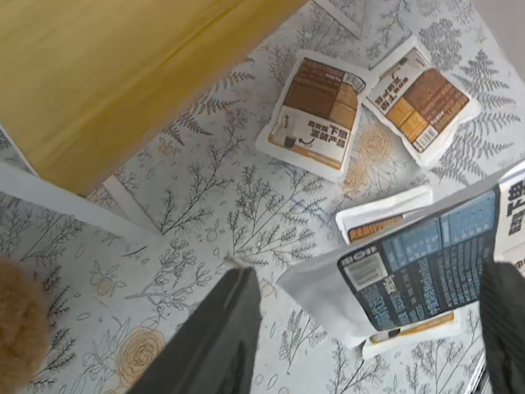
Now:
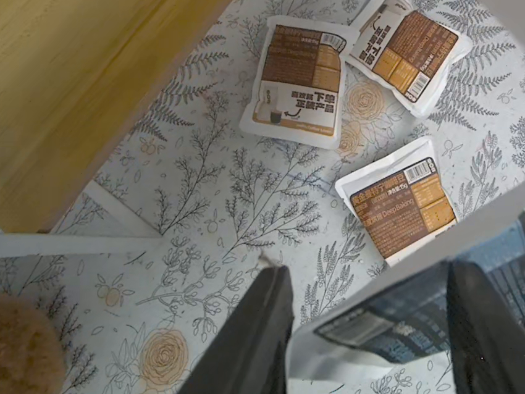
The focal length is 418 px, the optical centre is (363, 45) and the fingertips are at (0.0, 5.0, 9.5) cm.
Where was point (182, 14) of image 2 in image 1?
[236, 29]
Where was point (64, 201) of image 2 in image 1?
[104, 173]
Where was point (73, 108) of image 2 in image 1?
[129, 92]
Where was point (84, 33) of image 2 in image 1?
[150, 29]
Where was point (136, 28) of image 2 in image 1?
[196, 33]
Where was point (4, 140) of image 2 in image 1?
[64, 107]
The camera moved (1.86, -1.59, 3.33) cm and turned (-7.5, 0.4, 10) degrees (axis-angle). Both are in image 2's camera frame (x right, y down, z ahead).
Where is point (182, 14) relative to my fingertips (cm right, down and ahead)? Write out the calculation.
In image 1: (236, 29)
Lens distortion: small
Without the rotation = (236, 29) rotated by (7.5, -0.4, -10) degrees = (226, -3)
Parallax in x = 226 - 182 = 44 px
Pixels from centre = 226 - 363 = -137 px
Depth = (focal length · move right - pixels from centre · move ahead) / parallax = (418 · 1.86 - (-137) · 3.33) / 44 = (777.48 - (-456.21)) / 44 = 1233.69 / 44 = 28.0 cm
Right of the camera ≈ -12.1 cm
Down from the camera ≈ -1.9 cm
Offset = (right, down, depth) - fingertips = (-12.1, -1.9, 28.0) - (0.0, 5.0, 9.5) = (-12.1, -6.9, 18.5) cm
Between the fingers? no
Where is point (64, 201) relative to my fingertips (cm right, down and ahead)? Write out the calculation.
In image 1: (104, 173)
Lens distortion: small
Without the rotation = (104, 173) rotated by (7.5, -0.4, -10) degrees = (130, 157)
Parallax in x = 130 - 64 = 66 px
Pixels from centre = 130 - 363 = -233 px
Depth = (focal length · move right - pixels from centre · move ahead) / parallax = (418 · 1.86 - (-233) · 3.33) / 66 = (777.48 - (-775.89)) / 66 = 1553.37 / 66 = 23.5 cm
Right of the camera ≈ -16.9 cm
Down from the camera ≈ 8.2 cm
Offset = (right, down, depth) - fingertips = (-16.9, 8.2, 23.5) - (0.0, 5.0, 9.5) = (-16.9, 3.2, 14.0) cm
Between the fingers? no
